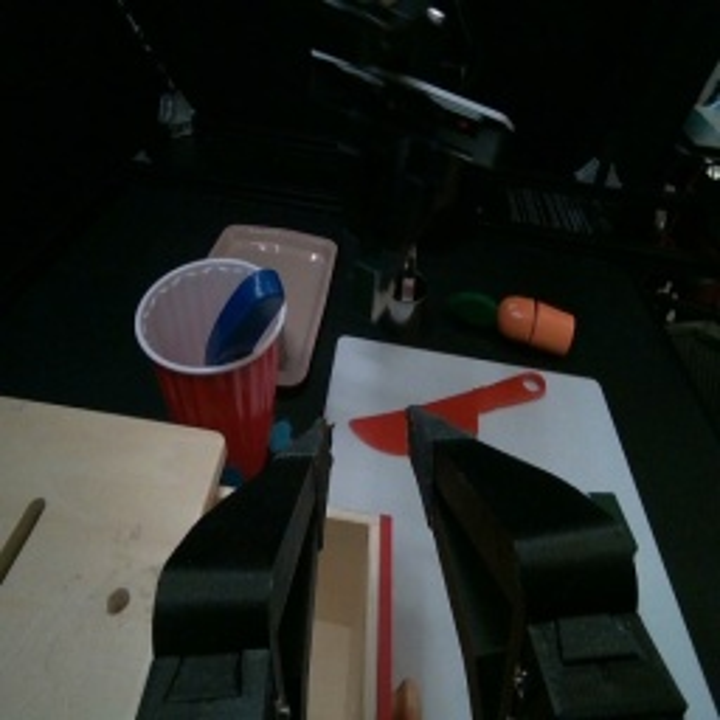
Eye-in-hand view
Does the orange toy @ (535, 322) lie farther from the camera than the spot at pixel (57, 490)?
Options: Yes | No
Yes
Can you tell me whether the spot at pixel (485, 628) or the spot at pixel (648, 471) is closer to the camera?
Options: the spot at pixel (485, 628) | the spot at pixel (648, 471)
the spot at pixel (485, 628)
Quick one: depth of the white board @ (521, 442)?
Options: 8.5 inches | 37.6 inches | 22.9 inches | 13.9 inches
13.9 inches
which one closer to camera, the spot at pixel (142, 313) or the spot at pixel (378, 527)?
Options: the spot at pixel (378, 527) | the spot at pixel (142, 313)
the spot at pixel (378, 527)
